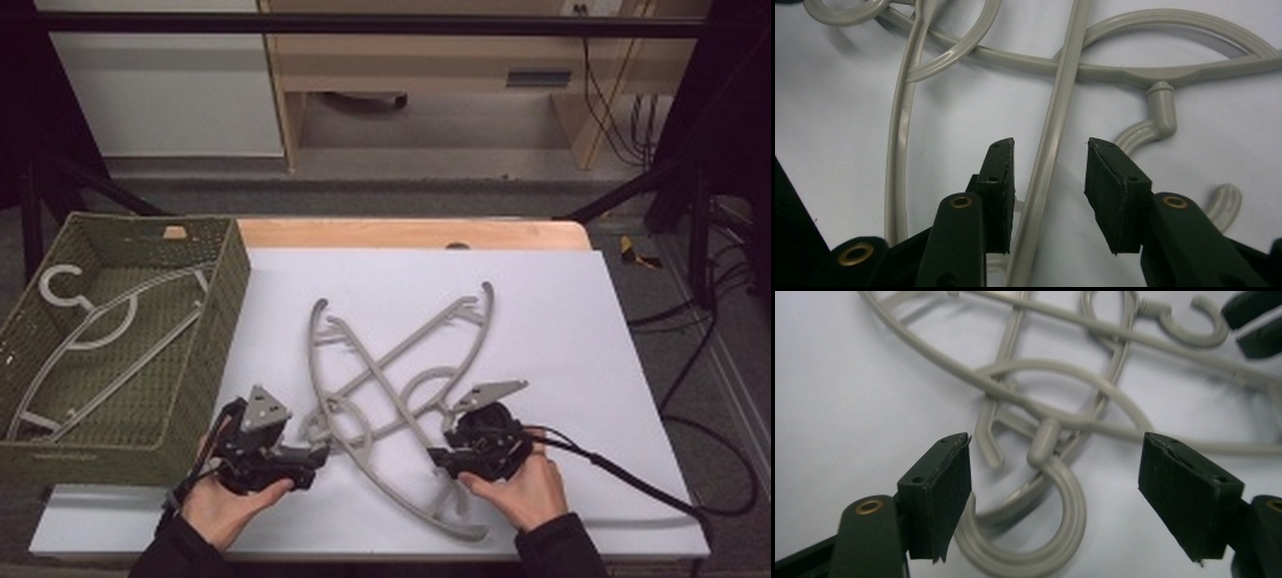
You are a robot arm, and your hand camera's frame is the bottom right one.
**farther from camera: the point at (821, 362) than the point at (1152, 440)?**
yes

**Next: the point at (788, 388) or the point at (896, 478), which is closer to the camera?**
point at (896, 478)

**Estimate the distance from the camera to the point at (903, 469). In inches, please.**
6.3

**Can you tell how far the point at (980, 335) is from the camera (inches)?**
8.3

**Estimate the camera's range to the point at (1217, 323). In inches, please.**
9.0

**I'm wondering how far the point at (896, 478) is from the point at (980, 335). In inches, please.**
5.0

